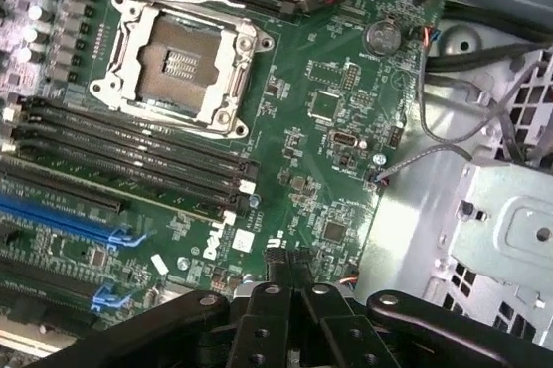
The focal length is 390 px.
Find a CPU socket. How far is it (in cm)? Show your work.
Position in the image: (177, 72)
Endpoints: (115, 40), (247, 77)
Size in the image = sqrt((247 - 115)^2 + (77 - 40)^2) = 137 px
Actual size ≈ 8.4 cm
Depth = focal length * actual size / size in the image = 390 * 8.4 / 137 = 23.9 cm
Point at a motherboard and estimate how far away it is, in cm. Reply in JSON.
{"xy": [160, 124], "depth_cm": 24.3}
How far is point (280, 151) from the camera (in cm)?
24.5
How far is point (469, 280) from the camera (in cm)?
22.7
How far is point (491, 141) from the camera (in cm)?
25.2
